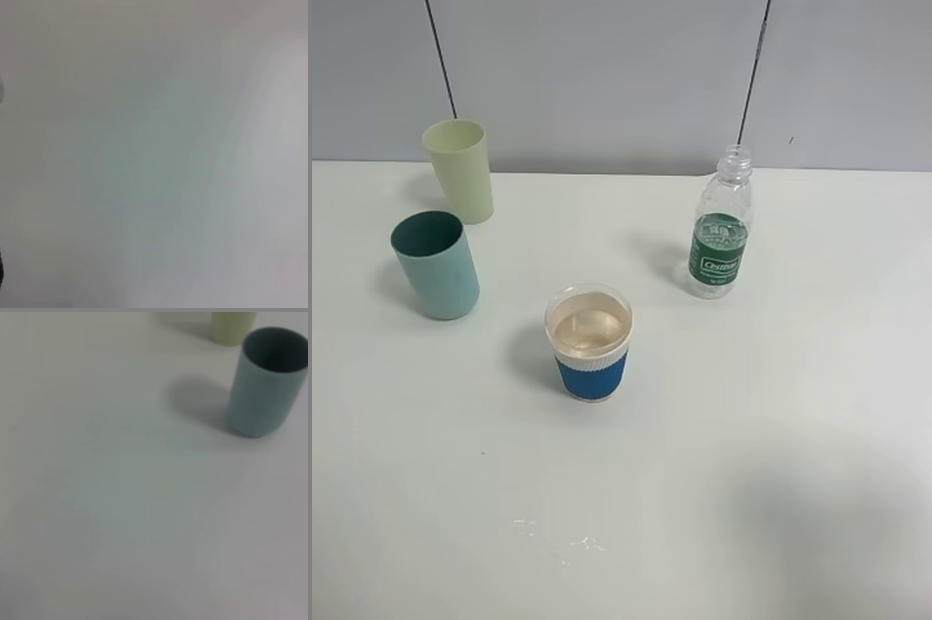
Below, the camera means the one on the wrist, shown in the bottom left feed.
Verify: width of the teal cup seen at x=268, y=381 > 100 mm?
no
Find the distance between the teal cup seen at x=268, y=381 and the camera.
383 mm
